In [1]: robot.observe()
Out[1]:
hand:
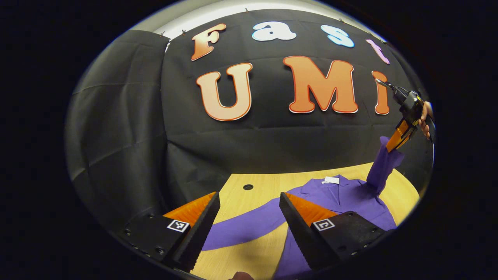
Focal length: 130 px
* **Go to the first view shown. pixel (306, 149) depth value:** 24.0 inches
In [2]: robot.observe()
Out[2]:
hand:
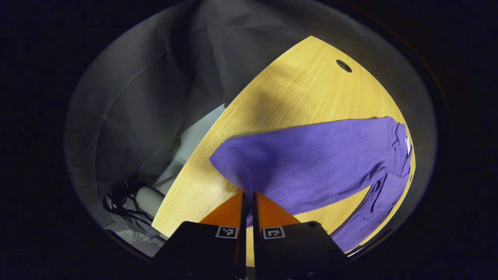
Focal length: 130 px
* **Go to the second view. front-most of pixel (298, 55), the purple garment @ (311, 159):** the purple garment @ (311, 159)
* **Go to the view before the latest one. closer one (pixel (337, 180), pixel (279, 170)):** pixel (337, 180)
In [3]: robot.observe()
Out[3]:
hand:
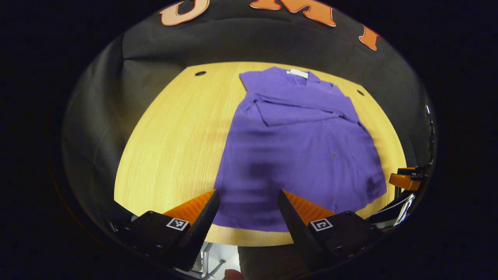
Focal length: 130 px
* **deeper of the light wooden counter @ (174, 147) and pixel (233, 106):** pixel (233, 106)
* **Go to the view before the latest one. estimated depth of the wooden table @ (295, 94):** 6.3 inches
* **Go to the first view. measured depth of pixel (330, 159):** 23.8 inches
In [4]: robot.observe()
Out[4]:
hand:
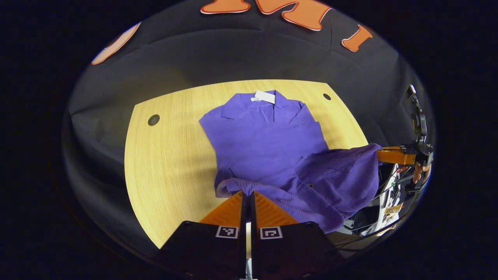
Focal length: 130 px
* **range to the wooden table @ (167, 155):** 10.9 inches
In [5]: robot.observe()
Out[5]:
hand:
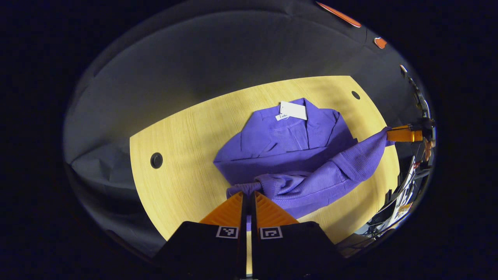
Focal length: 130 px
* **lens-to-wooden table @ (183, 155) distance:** 12.7 inches
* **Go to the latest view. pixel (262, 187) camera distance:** 5.9 inches
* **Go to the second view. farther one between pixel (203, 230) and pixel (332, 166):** pixel (332, 166)
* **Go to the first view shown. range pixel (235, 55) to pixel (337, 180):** 36.2 inches
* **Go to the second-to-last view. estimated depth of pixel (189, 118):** 12.9 inches
